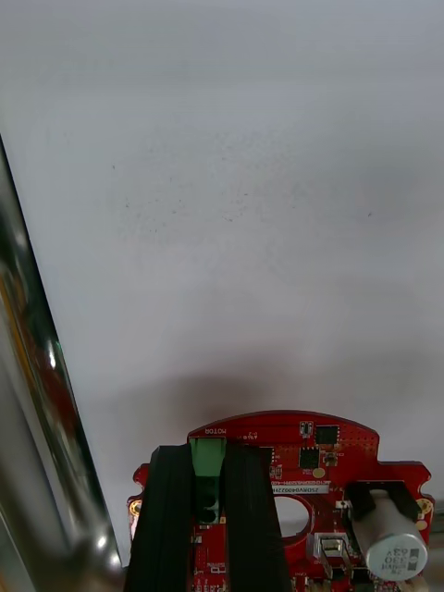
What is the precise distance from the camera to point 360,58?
0.095m

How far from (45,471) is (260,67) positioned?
0.494ft

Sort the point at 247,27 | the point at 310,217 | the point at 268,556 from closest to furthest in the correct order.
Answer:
1. the point at 268,556
2. the point at 247,27
3. the point at 310,217

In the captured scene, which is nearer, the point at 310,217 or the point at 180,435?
the point at 310,217

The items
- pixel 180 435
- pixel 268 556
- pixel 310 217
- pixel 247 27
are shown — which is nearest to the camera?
pixel 268 556

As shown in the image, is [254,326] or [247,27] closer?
[247,27]

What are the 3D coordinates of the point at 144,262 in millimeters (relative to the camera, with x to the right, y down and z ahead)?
(-21, -8, 113)

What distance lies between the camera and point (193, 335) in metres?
0.124

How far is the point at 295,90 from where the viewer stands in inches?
3.82

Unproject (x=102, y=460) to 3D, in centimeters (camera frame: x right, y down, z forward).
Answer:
(-4.4, 6.9, 14.4)

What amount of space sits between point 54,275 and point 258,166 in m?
0.070

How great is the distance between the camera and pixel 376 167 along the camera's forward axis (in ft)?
0.349

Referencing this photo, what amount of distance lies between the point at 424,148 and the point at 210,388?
0.104 m

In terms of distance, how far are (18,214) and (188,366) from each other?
0.073 meters

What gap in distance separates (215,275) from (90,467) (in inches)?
3.70

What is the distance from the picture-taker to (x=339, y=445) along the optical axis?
0.371 feet

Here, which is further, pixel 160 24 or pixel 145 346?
pixel 145 346

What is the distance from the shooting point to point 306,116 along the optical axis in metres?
0.100

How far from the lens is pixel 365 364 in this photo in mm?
134

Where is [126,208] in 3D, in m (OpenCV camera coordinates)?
(-0.025, -0.023, 0.106)

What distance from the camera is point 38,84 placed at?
92 millimetres

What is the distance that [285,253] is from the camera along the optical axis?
115mm

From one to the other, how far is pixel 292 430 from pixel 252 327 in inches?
1.37
